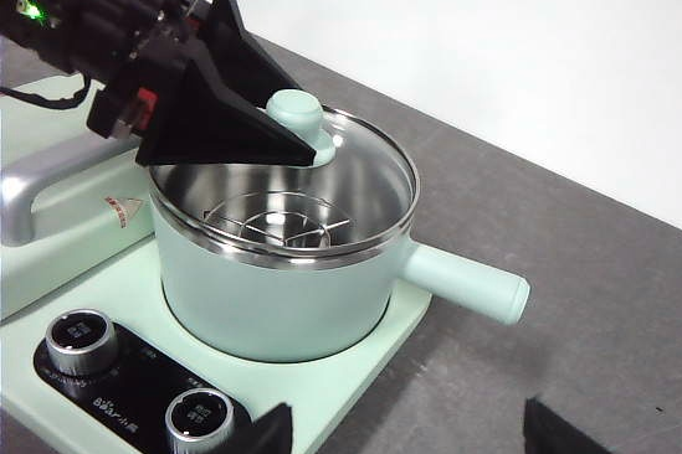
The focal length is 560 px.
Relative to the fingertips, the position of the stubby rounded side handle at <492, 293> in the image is higher.
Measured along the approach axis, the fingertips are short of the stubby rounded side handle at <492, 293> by 0.210 metres.
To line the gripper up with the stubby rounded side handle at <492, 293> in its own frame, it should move 0.051 metres right and 0.055 metres down.
